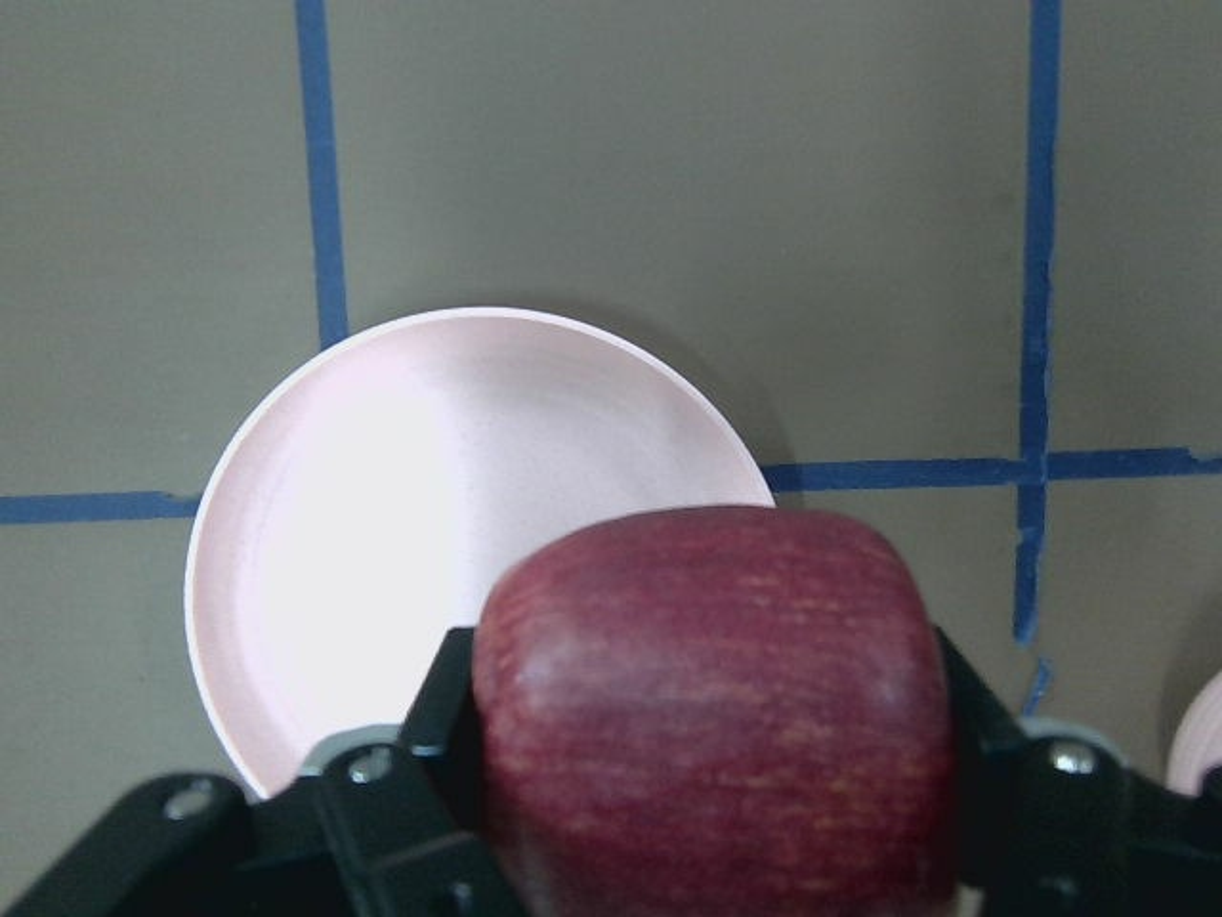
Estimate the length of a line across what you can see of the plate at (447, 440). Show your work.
Actual size: about 17.9 cm
Opposite edges: (187, 637), (661, 362)
Apparent size = sqrt((661 - 187)^2 + (637 - 362)^2) = 548 px
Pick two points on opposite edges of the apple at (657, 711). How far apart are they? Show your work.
Actual size: about 6.2 cm
Opposite edges: (480, 711), (948, 711)
Apparent size = 948 - 480 = 468 px
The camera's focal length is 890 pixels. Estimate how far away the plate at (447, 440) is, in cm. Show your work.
Depth = focal length * actual size / apparent size = 890 * 17.9 / 548 = 29.1 cm
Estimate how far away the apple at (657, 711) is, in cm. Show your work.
Depth = focal length * actual size / apparent size = 890 * 6.2 / 468 = 11.8 cm
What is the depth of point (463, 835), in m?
0.089
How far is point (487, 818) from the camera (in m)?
0.098
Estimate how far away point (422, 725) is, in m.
0.116
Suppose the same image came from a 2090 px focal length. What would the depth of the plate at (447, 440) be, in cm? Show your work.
Depth = focal length * actual size / apparent size = 2090 * 17.9 / 548 = 68.3 cm
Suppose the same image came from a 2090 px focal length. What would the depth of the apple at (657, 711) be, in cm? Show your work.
Depth = focal length * actual size / apparent size = 2090 * 6.2 / 468 = 27.7 cm
